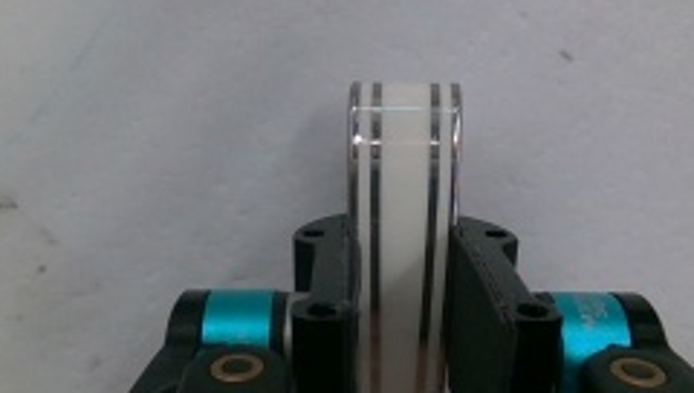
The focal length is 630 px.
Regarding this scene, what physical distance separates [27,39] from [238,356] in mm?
86

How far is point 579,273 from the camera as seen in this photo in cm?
11.8

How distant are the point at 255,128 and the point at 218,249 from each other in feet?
0.080

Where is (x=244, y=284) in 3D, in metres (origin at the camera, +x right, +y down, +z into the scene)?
(-0.020, 0.017, 0.119)

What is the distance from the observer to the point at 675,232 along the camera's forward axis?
0.388 ft

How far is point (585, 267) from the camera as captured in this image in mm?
118

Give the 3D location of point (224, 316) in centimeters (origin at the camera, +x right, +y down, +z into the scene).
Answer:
(-1.6, 1.6, 8.3)

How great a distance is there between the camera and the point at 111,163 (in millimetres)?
121

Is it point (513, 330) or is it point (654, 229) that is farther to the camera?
point (654, 229)

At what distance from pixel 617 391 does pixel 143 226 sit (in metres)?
0.088

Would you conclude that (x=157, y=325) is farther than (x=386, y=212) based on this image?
Yes

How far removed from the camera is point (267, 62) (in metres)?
0.121

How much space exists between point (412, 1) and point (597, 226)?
55mm

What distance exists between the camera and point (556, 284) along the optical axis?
118 mm

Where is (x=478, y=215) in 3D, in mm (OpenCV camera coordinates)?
(25, 4, 119)

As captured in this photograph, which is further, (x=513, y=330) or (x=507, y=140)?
(x=507, y=140)

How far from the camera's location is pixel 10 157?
12.1cm

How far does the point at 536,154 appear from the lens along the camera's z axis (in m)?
0.119

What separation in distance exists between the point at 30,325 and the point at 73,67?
5.1cm

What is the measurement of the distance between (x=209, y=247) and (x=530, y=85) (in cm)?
6.8

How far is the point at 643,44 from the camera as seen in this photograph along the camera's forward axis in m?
0.120
